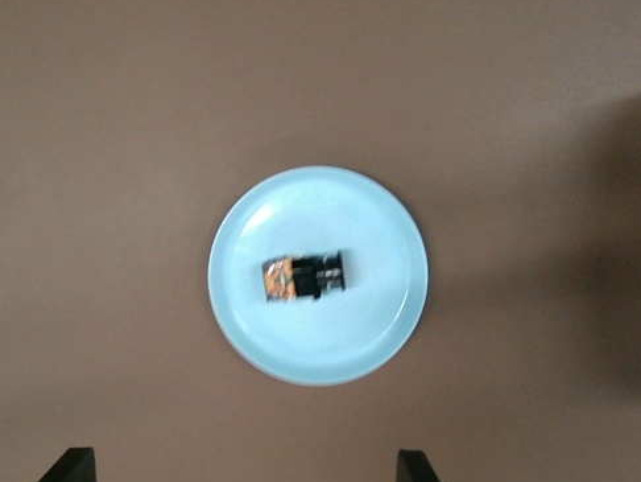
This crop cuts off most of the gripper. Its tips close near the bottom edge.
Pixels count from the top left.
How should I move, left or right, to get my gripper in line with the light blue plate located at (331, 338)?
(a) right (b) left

a

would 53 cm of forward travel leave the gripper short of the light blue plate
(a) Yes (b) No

b

